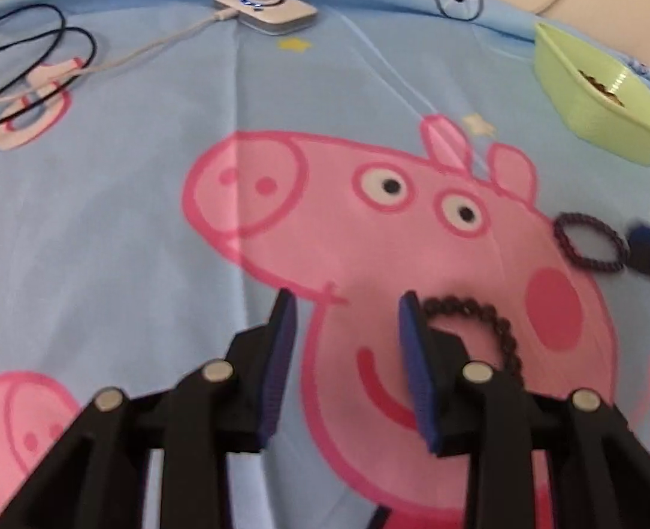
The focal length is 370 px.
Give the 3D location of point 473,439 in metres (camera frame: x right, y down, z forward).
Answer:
(0.031, 0.038, 0.068)

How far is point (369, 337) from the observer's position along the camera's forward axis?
149 mm

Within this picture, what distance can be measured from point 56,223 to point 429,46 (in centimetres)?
32.0

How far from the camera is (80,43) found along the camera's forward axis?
0.22 m

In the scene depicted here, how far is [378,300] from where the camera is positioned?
157 millimetres

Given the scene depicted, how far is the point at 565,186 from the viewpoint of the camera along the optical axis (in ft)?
0.72

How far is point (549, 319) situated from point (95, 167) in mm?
250

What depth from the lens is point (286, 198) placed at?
17.6 cm

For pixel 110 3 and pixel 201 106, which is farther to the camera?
pixel 110 3

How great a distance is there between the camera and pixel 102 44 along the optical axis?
0.22m

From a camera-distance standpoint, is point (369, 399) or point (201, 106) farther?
point (201, 106)

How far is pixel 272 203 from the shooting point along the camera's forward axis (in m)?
0.17

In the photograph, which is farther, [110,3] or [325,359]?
[110,3]

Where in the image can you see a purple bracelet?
[590,248]

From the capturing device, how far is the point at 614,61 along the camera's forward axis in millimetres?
297

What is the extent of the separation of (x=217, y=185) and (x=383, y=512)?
0.16 m

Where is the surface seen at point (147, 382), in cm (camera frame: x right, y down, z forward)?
(-6.7, 4.6, 12.4)

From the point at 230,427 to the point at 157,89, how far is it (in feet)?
0.70
